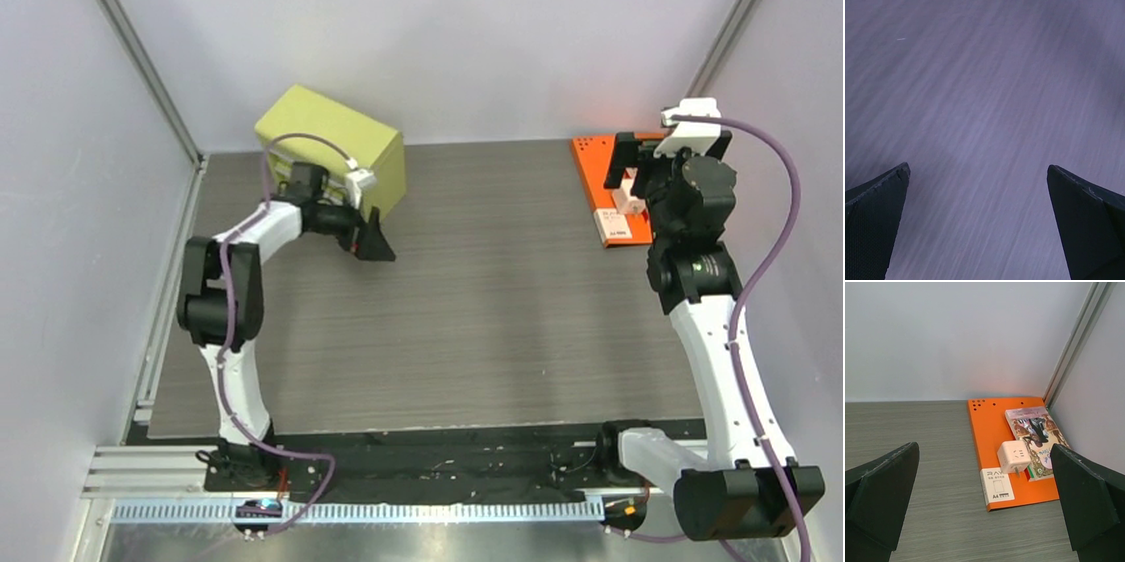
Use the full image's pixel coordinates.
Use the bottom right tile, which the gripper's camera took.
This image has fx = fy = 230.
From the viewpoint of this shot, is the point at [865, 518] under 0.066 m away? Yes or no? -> No.
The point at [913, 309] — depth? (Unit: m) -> 0.467 m.
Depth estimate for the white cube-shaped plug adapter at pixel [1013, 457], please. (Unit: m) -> 0.499 m.
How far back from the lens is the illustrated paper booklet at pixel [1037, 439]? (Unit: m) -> 0.574 m.
